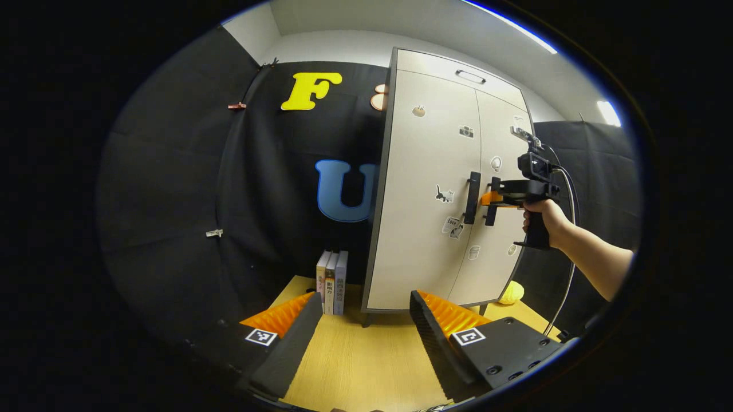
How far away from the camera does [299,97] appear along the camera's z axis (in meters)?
0.72

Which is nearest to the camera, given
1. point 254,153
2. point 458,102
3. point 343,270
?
point 458,102

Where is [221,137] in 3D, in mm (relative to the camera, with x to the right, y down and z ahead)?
(-678, -383, 606)

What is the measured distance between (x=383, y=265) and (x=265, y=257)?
67.9cm

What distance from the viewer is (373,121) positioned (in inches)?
30.88

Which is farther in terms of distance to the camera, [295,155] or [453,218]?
[295,155]

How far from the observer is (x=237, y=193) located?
721 mm

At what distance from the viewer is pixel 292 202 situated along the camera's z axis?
0.80 metres

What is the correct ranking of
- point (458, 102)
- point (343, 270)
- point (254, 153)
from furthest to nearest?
point (254, 153) → point (343, 270) → point (458, 102)

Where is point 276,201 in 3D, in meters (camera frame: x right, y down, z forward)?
(-0.414, -0.035, 0.783)

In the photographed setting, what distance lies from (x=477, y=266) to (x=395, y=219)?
32.1cm

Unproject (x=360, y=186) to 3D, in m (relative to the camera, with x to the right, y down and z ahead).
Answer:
(-0.021, -0.109, 0.813)

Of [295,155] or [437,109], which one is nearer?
[437,109]

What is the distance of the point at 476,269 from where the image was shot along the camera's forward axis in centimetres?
45.6

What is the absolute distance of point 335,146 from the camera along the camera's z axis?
2.577ft

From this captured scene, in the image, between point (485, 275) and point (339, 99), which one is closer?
point (485, 275)

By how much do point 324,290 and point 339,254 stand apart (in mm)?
164

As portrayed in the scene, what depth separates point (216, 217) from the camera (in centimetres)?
66.5

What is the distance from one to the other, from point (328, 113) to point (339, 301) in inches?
35.99

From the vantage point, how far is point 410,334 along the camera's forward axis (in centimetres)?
47.9

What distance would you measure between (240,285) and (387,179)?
3.211 feet

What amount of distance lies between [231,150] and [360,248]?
2.731 ft

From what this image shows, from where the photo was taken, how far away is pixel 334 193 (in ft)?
2.66
